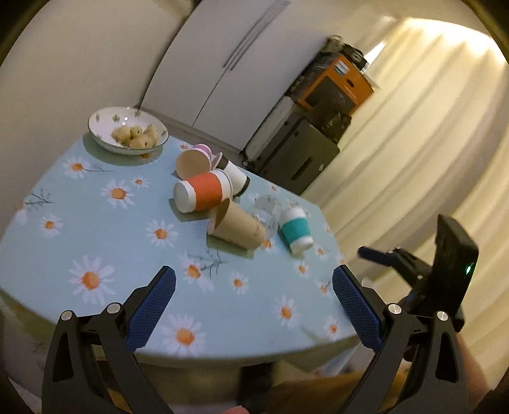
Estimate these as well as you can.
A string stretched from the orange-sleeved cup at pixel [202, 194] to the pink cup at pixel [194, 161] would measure 99 mm.
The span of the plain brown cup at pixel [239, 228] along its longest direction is 99 mm.
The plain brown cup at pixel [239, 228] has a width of 61 mm.
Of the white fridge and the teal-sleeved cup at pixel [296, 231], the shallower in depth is the teal-sleeved cup.
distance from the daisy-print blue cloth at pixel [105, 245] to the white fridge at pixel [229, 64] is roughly 1528 mm
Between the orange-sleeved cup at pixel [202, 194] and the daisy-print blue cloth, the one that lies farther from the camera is the orange-sleeved cup.
